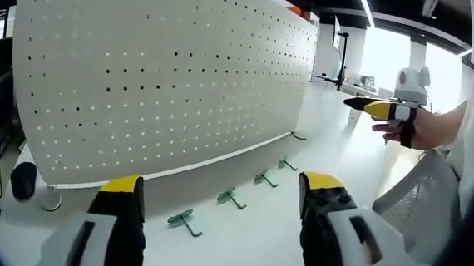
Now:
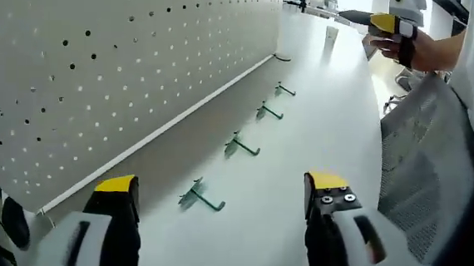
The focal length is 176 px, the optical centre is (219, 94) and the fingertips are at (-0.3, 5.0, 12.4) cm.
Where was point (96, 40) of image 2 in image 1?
[129, 76]
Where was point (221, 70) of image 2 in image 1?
[229, 131]
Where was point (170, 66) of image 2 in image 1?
[182, 115]
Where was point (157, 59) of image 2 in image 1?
[173, 106]
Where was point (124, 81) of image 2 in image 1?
[142, 114]
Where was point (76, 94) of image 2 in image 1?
[106, 108]
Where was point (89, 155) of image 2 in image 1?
[113, 166]
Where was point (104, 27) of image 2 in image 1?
[137, 70]
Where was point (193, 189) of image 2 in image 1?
[182, 216]
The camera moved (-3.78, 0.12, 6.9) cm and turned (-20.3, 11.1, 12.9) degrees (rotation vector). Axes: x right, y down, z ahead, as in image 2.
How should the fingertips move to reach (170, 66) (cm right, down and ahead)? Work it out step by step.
Same point in image 1: (182, 115)
Lens distortion: too large to triangulate
Depth ≈ 23.6 cm
Right of the camera ≈ -6.9 cm
Down from the camera ≈ -4.0 cm
Offset = (right, down, depth) − fingertips = (-6.9, -4.0, 23.6) − (-0.3, 5.0, 12.4) = (-6.6, -9.0, 11.2) cm
Is that point where the fingertips would close? no
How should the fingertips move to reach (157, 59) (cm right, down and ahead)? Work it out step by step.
Same point in image 1: (173, 106)
Lens distortion: too large to triangulate
Depth ≈ 21.4 cm
Right of the camera ≈ -8.0 cm
Down from the camera ≈ -4.6 cm
Offset = (right, down, depth) − fingertips = (-8.0, -4.6, 21.4) − (-0.3, 5.0, 12.4) = (-7.7, -9.6, 9.0) cm
Is that point where the fingertips would close? no
